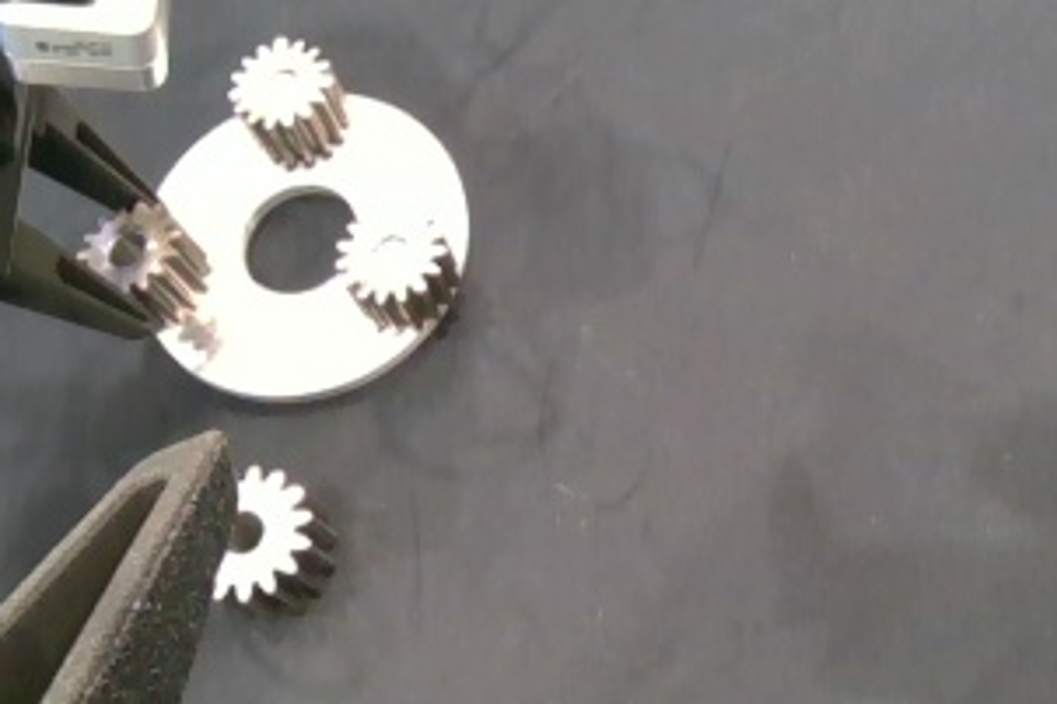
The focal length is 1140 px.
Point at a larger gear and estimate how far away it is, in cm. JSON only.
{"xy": [145, 257], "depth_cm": 42.1}
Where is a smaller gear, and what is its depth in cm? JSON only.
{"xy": [285, 96], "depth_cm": 46.7}
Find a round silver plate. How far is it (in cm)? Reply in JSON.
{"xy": [285, 348], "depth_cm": 44.9}
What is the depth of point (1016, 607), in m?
0.393
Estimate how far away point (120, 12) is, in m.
0.313
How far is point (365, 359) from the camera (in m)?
0.443
